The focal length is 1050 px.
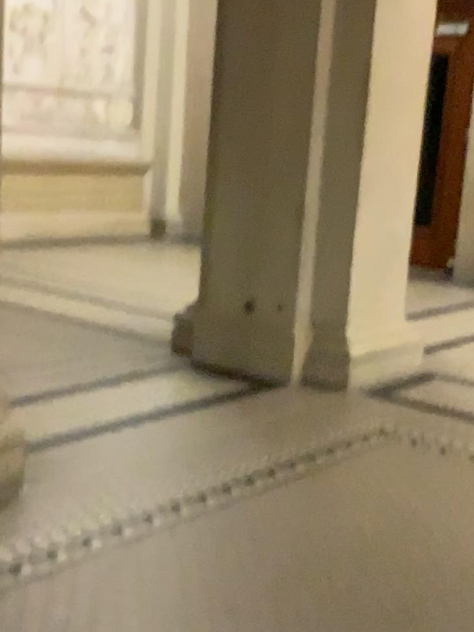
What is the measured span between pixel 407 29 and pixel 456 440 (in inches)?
78.9

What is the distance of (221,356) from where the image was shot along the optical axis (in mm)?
4953

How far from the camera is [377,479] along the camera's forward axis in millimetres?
3481

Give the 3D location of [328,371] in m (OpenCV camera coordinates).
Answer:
(0.42, 0.26, 4.81)

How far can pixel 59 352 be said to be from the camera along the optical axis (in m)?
4.87

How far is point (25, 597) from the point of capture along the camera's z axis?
2.52 metres

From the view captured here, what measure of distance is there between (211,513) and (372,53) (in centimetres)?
252

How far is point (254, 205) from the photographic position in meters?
4.95

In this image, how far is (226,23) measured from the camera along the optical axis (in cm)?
495

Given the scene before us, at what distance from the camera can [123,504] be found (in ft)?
10.3

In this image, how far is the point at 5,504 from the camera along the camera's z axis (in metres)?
3.09

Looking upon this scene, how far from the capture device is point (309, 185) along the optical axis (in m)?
4.87

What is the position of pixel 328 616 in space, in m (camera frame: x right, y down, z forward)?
(0.22, 0.71, 2.50)

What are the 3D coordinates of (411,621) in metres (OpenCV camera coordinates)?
(0.42, 0.73, 2.51)
